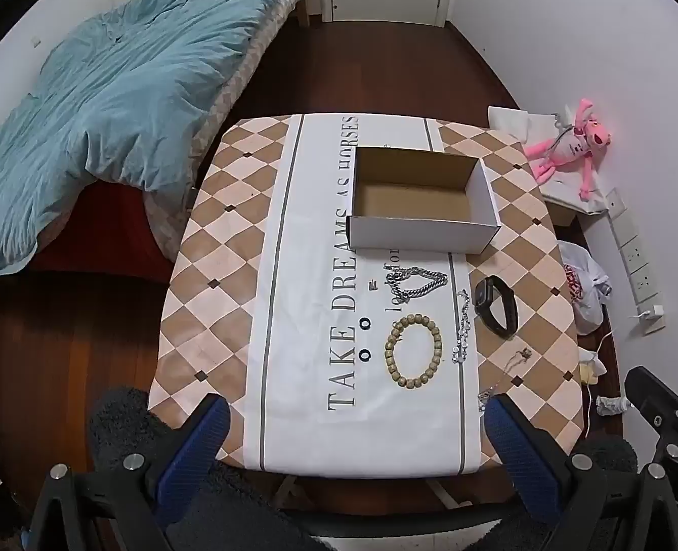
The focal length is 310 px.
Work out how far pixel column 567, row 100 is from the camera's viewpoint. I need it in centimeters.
around 77.8 cm

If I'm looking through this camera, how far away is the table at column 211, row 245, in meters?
around 0.414 m

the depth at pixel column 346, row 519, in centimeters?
around 29.8 cm

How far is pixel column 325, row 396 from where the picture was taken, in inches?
around 12.7 in

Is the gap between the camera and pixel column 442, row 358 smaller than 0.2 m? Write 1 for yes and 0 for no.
0

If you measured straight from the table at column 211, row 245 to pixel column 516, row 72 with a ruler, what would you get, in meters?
around 1.555 m

